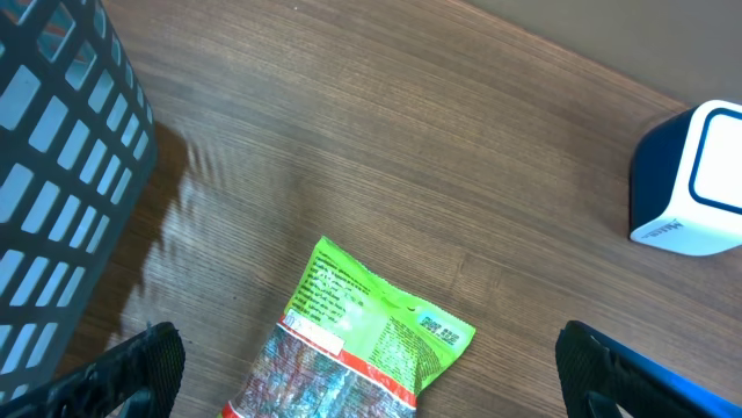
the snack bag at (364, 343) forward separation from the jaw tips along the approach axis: 13.1 cm
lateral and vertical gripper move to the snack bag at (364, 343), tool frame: left: 0.4 cm, then down: 13.3 cm
